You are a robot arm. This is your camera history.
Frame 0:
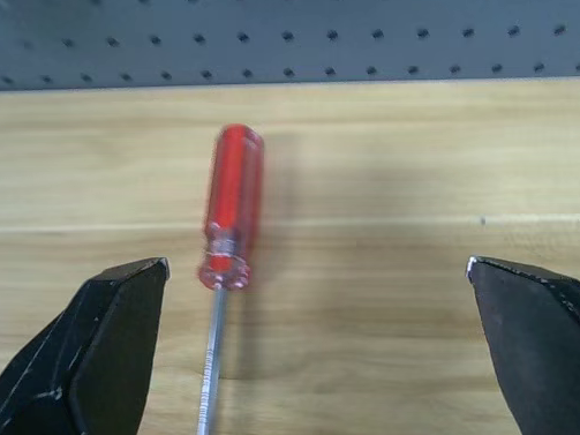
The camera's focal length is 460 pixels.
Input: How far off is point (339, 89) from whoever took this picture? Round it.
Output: About 10 inches from the camera.
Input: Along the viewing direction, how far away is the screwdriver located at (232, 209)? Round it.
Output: 8 inches from the camera.
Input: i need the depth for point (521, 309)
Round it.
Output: That's 3 inches.
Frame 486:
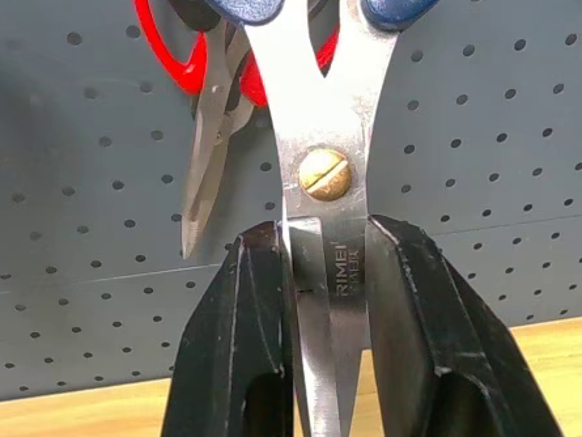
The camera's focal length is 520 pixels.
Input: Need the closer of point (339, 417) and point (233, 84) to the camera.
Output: Closer: point (339, 417)
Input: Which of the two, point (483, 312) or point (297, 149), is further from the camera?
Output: Probably point (297, 149).
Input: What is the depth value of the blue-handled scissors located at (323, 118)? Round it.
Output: Close to 4 inches.
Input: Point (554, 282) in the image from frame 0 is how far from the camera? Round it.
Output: I'd say 3 inches.
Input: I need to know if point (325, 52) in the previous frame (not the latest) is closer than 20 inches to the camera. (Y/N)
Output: Y
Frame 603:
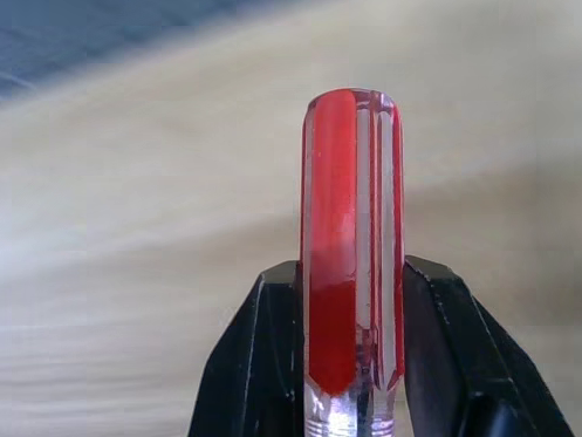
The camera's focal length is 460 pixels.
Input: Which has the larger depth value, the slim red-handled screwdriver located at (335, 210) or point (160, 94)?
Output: Point (160, 94) is further away.
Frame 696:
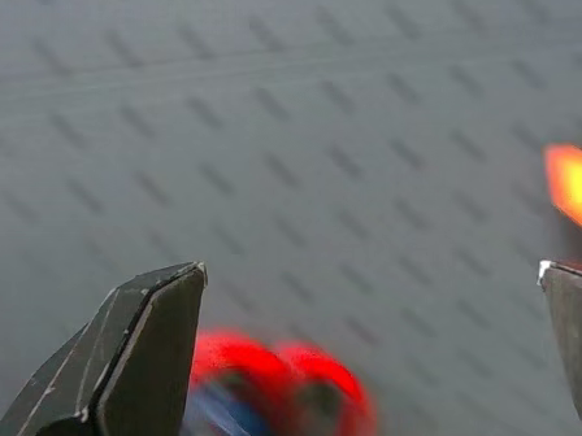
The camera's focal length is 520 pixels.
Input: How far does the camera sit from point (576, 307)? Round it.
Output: Estimated at 4 inches.
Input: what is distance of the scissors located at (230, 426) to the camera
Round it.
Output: About 8 inches from the camera.
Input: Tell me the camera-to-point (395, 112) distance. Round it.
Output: Approximately 7 inches.
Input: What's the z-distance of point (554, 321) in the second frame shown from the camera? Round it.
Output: It's about 14 inches away.
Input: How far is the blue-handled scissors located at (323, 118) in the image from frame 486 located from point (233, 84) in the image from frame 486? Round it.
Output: 5 inches or so.
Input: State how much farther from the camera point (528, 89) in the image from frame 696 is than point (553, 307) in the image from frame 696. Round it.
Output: Roughly 3 inches.
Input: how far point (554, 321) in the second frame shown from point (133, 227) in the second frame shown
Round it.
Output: 11 inches
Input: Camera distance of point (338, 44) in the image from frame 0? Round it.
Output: 10 inches from the camera.
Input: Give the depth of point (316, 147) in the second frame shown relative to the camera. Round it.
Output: It's 4 inches away.
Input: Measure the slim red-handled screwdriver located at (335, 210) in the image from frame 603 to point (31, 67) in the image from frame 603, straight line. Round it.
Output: They're about 8 inches apart.
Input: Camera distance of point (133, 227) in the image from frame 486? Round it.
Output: I'd estimate 10 inches.
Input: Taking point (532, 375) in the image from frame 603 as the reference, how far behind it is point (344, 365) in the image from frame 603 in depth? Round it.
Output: Just about 1 inch.
